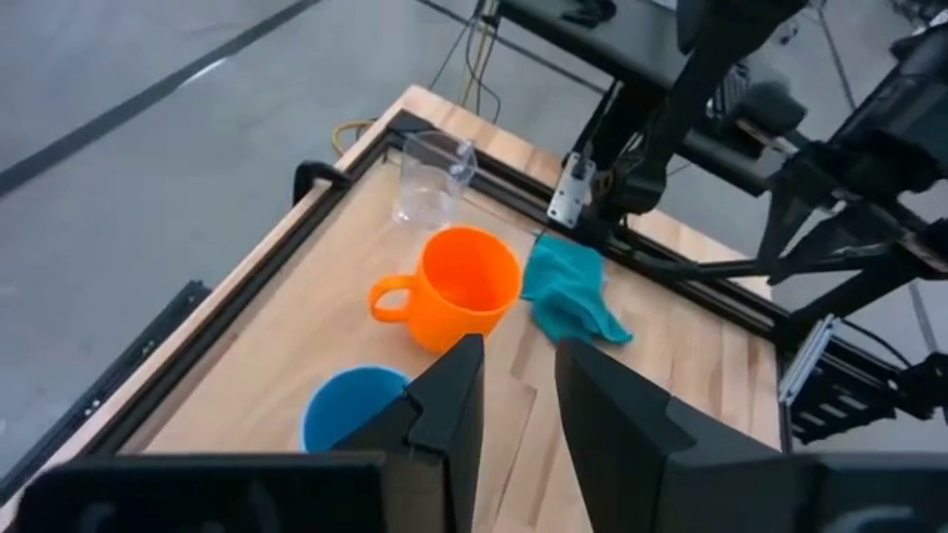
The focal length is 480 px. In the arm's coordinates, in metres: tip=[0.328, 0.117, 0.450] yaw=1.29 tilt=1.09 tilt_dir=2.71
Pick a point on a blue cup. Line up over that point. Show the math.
Blue cup: pixel (357, 393)
Going straight down, the gripper lands: below the image
Offset right in the image ≈ -0.031 m
Offset up in the image ≈ 0.089 m
Image right, in the arm's axes = (cos(yaw), sin(yaw)) = (cos(1.29), sin(1.29)) = (0.277, 0.961)
Image up, in the arm's axes = (-sin(yaw), cos(yaw)) = (-0.961, 0.277)
Move = offset right × image right + offset up × image up = -0.031 × (0.277, 0.961) + 0.089 × (-0.961, 0.277) = (-0.094, -0.005) m
New position = tip + move = (0.328, 0.117) + (-0.094, -0.005) = (0.234, 0.112) m
Length of the move = √((-0.094)² + (-0.005)²) = 0.094 m
Lined up to begin with (within 0.02 m)? 0.094 ≥ 0.02, so no
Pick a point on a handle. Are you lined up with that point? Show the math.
Handle: pixel (396, 282)
Going straight down, the gripper lands: below the image
Offset right in the image ≈ -0.017 m
Offset up in the image ≈ 0.185 m
Image right, in the arm's axes = (cos(yaw), sin(yaw)) = (cos(1.29), sin(1.29)) = (0.277, 0.961)
Image up, in the arm's axes = (-sin(yaw), cos(yaw)) = (-0.961, 0.277)
Move = offset right × image right + offset up × image up = -0.017 × (0.277, 0.961) + 0.185 × (-0.961, 0.277) = (-0.182, 0.035) m
New position = tip + move = (0.328, 0.117) + (-0.182, 0.035) = (0.146, 0.152) m
Length of the move = √((-0.182)² + 0.035²) = 0.185 m
Lined up (within 0.02 m)? 0.185 ≥ 0.02, so no
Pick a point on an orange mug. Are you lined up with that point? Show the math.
Orange mug: pixel (462, 286)
Going straight down, the gripper lands: below the image
Offset right in the image ≈ 0.045 m
Offset up in the image ≈ 0.222 m
Image right, in the arm's axes = (cos(yaw), sin(yaw)) = (cos(1.29), sin(1.29)) = (0.277, 0.961)
Image up, in the arm's axes = (-sin(yaw), cos(yaw)) = (-0.961, 0.277)
Move = offset right × image right + offset up × image up = 0.045 × (0.277, 0.961) + 0.222 × (-0.961, 0.277) = (-0.201, 0.105) m
New position = tip + move = (0.328, 0.117) + (-0.201, 0.105) = (0.127, 0.222) m
Length of the move = √((-0.201)² + 0.105²) = 0.227 m
Lined up (within 0.02 m)? 0.227 ≥ 0.02, so no
